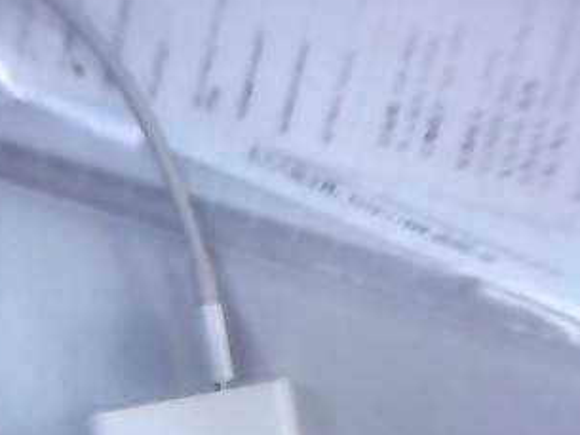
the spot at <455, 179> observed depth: 20.7 centimeters.
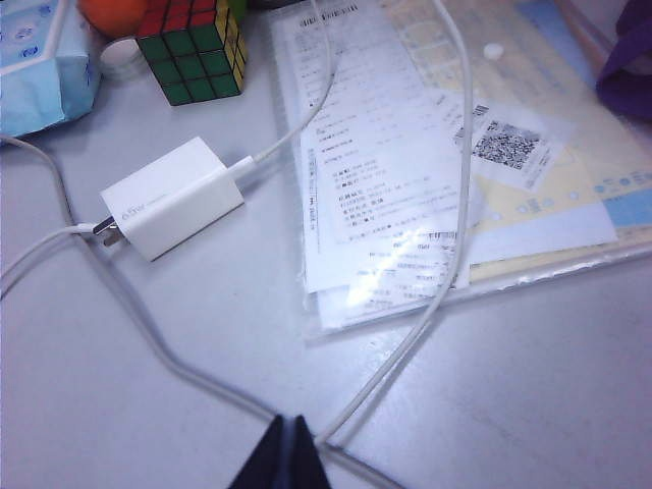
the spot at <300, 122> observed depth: 31.0 centimeters.
